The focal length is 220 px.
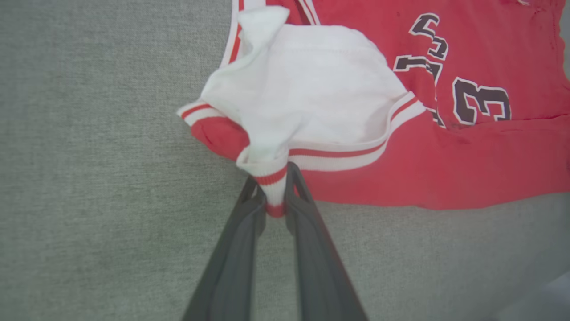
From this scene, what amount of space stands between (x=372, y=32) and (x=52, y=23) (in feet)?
0.705

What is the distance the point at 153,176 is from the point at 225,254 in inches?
3.48

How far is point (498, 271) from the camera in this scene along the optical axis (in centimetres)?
20.8

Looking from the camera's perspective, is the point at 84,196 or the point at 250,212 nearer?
the point at 250,212

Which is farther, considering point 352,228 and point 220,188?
point 352,228

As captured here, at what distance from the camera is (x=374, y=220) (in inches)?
6.41

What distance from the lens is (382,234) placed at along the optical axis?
16.5 centimetres

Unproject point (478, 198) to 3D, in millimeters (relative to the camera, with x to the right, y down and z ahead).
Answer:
(172, 41, 186)

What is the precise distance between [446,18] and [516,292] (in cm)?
30.3

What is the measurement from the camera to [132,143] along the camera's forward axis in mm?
125

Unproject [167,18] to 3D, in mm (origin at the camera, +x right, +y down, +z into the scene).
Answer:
(-76, -87, 140)

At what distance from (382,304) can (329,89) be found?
6.61 inches

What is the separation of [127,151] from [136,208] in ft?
0.109

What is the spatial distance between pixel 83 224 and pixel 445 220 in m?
0.257

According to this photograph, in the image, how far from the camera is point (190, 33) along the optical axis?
143 millimetres

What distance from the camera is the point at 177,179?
129 millimetres

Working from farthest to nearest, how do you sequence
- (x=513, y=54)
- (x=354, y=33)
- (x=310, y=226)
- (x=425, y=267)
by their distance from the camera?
(x=513, y=54) > (x=425, y=267) > (x=354, y=33) > (x=310, y=226)

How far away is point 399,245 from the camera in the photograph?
0.556 ft

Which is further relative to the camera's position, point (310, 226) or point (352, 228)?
point (352, 228)

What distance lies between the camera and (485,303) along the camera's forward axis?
20.4cm

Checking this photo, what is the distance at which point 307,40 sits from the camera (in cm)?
14.1

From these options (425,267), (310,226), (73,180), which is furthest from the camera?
(425,267)

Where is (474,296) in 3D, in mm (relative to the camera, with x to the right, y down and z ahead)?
(182, 139, 197)
